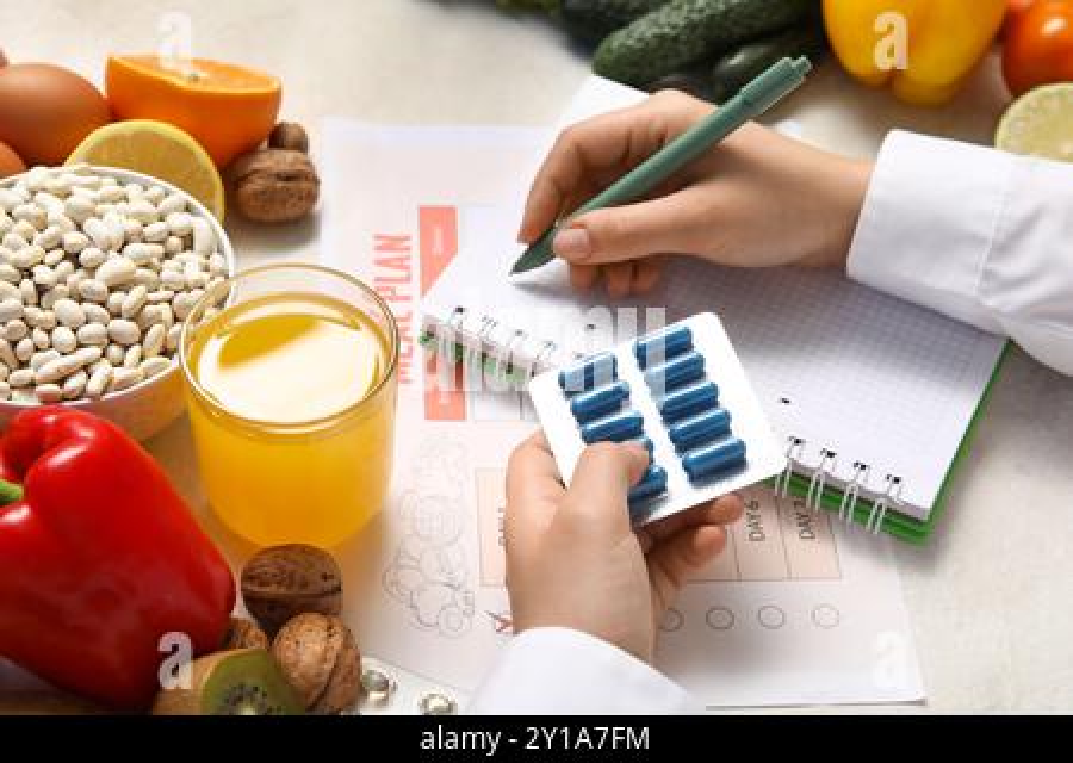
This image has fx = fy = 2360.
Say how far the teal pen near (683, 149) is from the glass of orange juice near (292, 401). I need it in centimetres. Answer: 16.9
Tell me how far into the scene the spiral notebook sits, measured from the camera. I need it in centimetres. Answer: 84.5
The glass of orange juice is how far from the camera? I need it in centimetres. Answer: 77.0
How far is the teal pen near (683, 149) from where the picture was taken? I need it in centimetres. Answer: 82.8
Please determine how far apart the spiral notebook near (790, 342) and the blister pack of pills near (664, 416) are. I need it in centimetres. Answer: 8.4
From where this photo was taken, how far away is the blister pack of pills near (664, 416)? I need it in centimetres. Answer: 78.1
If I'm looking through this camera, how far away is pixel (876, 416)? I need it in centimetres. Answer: 82.0
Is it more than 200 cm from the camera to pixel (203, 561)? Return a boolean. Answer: False
